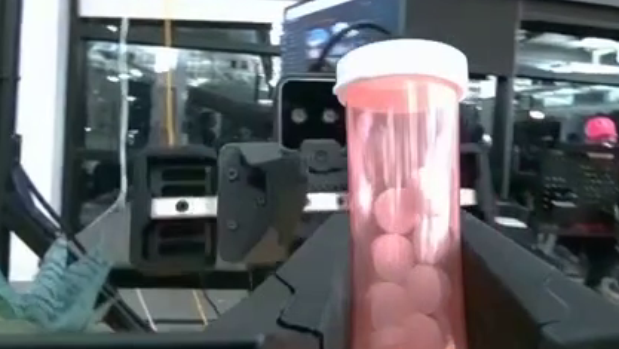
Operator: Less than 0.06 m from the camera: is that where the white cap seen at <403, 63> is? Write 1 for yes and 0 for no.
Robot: 0
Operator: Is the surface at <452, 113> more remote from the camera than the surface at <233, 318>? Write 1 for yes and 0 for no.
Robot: 1
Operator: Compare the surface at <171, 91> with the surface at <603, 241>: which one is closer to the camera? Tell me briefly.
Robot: The surface at <603, 241> sits closer.
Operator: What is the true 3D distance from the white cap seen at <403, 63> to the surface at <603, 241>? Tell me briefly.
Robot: approx 2.54 m
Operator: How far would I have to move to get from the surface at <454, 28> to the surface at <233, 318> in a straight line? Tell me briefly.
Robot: Around 3.67 m.
